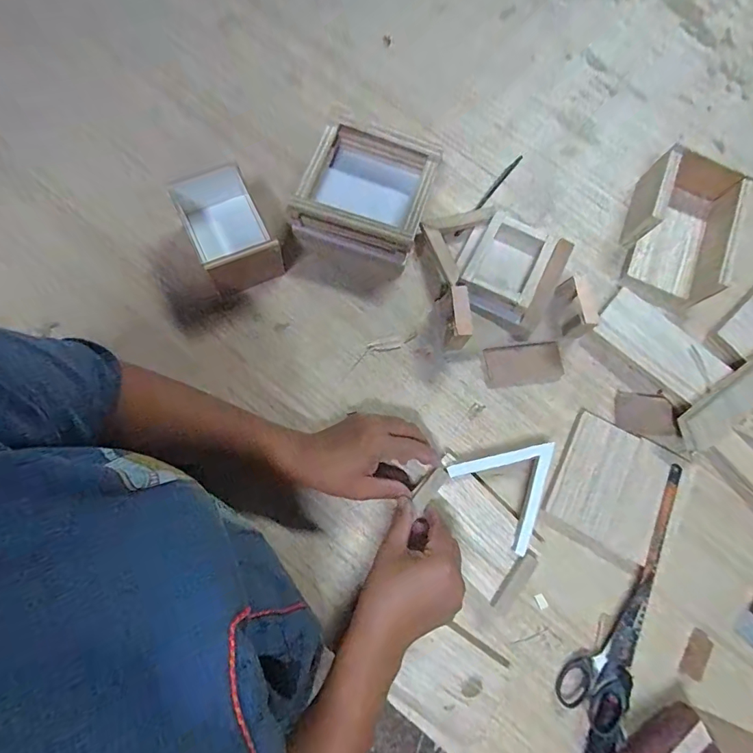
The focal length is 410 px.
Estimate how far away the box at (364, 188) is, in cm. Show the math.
Edge pixels: (380, 130), (342, 251)
Actual span ≈ 14.9 cm
Span in pixels = √((380 - 342)² + (251 - 130)²) = 127 px
Depth = focal length × actual span / span in pixels = 410 × 14.9 / 127 = 48.1 cm
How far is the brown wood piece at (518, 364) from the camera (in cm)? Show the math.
Edge pixels: (484, 368), (562, 360)
Actual span ≈ 9.3 cm
Span in pixels = √((562 - 484)² + (368 - 360)²) = 78 px
Depth = focal length × actual span / span in pixels = 410 × 9.3 / 78 = 48.9 cm
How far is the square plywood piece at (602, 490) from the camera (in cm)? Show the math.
Edge pixels: (643, 438), (597, 555)
Actual span ≈ 13.9 cm
Span in pixels = √((643 - 597)² + (555 - 438)²) = 126 px
Depth = focal length × actual span / span in pixels = 410 × 13.9 / 126 = 45.2 cm
